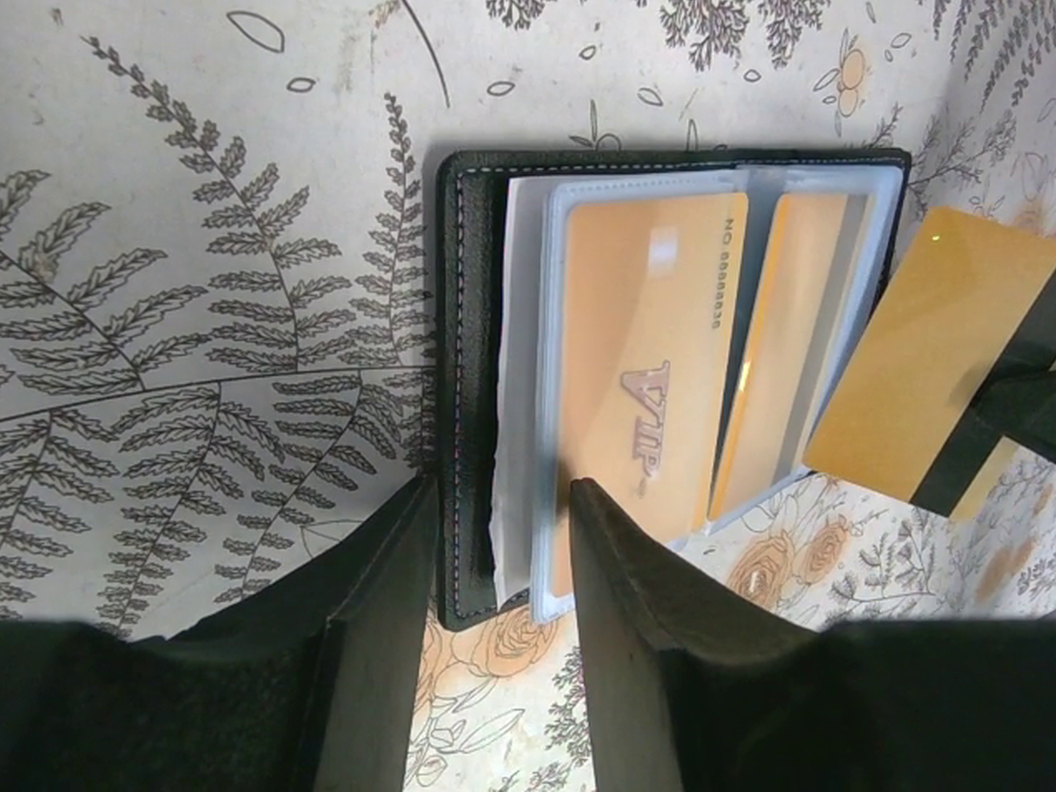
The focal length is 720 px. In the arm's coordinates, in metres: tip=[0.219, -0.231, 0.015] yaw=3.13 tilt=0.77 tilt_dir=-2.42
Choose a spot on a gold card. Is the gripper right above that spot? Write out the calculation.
Gold card: at (1001, 301)
Spot straight below the gripper: (503, 490)
Error right in the picture ≈ 0.143 m
Error up in the picture ≈ 0.026 m
Picture right, in the arm's axes = (cos(yaw), sin(yaw)) = (cos(3.13), sin(3.13)) = (-1.000, 0.012)
Picture up, in the arm's axes = (-sin(yaw), cos(yaw)) = (-0.012, -1.000)
Move = error right × picture right + error up × picture up = 0.143 × (-1.000, 0.012) + 0.026 × (-0.012, -1.000) = (-0.143, -0.024) m
Goal = tip + move = (0.219, -0.231) + (-0.143, -0.024) = (0.076, -0.255) m
Length of the move = √((-0.143)² + (-0.024)²) = 0.145 m
Lined up (within 0.02 m)? 0.145 ≥ 0.02, so no
